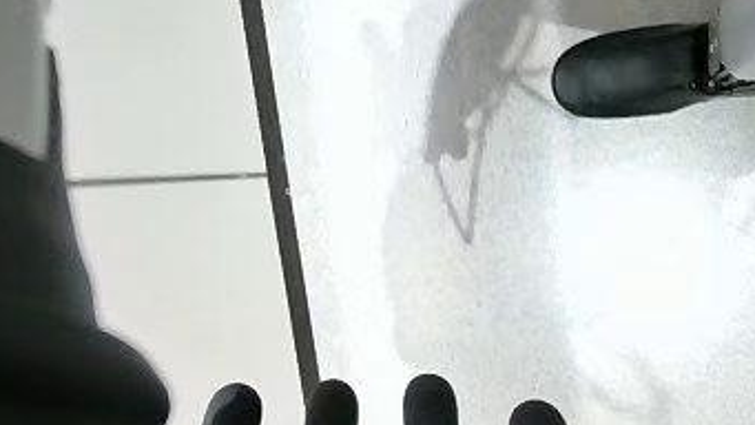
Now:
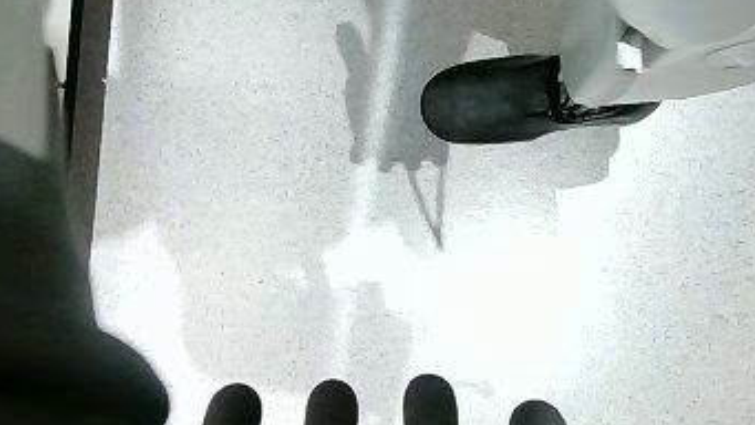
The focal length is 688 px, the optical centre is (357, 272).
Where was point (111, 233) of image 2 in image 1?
[324, 294]
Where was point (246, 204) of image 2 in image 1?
[447, 235]
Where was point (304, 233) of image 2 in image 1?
[512, 246]
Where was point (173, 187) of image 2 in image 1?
[372, 238]
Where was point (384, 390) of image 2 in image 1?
[643, 383]
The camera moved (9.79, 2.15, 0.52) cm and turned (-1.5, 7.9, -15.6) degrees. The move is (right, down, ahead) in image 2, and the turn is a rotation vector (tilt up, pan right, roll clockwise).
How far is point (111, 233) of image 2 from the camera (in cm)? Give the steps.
Same point in image 1: (324, 294)
Lens distortion: small
Corrected for the turn = (324, 294) rotated by (1.5, -7.9, 15.6) degrees = (227, 254)
Disparity in x = 227 − 111 = 116 px
Pixels from centre = 227 − 357 = -130 px
Depth = (focal length × move right − pixels from centre × move ahead) ÷ disparity = (688 × 9.79 − (-130) × 0.52) ÷ 116 = (6735.52 − (-67.6)) ÷ 116 = 6803.12 ÷ 116 = 58.6 cm
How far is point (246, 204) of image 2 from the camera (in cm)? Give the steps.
Same point in image 1: (447, 235)
Lens distortion: small
Corrected for the turn = (447, 235) rotated by (1.5, -7.9, 15.6) degrees = (362, 230)
Disparity in x = 362 − 246 = 116 px
Pixels from centre = 362 − 357 = 5 px
Depth = (focal length × move right − pixels from centre × move ahead) ÷ disparity = (688 × 9.79 − 5 × 0.52) ÷ 116 = (6735.52 − 2.6) ÷ 116 = 6732.92 ÷ 116 = 58.0 cm
